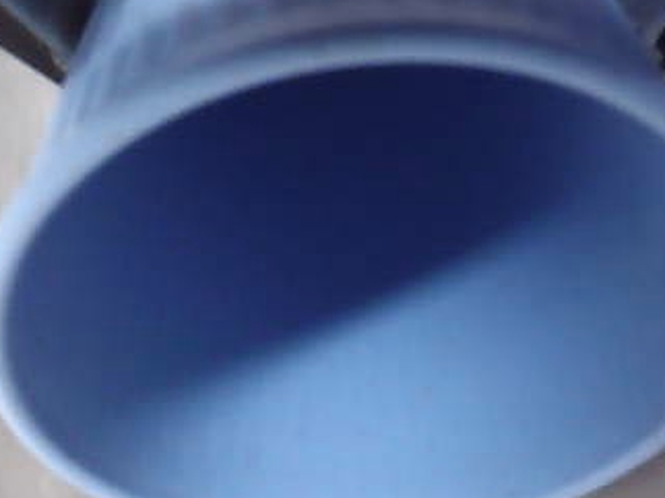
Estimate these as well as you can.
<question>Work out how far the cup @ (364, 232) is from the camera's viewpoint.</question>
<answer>approximately 14.1 centimeters</answer>
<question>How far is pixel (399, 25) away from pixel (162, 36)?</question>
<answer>approximately 2.0 centimeters</answer>
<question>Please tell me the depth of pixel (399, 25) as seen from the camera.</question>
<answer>approximately 6.5 centimeters</answer>
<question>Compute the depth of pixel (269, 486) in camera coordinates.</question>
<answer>approximately 11.3 centimeters</answer>
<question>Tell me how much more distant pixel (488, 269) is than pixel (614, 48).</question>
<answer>approximately 5.6 centimeters</answer>
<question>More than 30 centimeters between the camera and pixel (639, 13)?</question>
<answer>nope</answer>
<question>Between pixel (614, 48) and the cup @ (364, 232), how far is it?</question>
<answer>approximately 7.3 centimeters</answer>
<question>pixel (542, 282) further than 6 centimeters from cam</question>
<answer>yep</answer>
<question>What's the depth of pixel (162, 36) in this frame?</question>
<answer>approximately 7.3 centimeters</answer>
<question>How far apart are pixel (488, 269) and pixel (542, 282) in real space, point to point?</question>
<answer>approximately 1.0 centimeters</answer>
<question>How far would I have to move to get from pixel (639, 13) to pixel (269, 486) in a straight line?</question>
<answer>approximately 7.2 centimeters</answer>
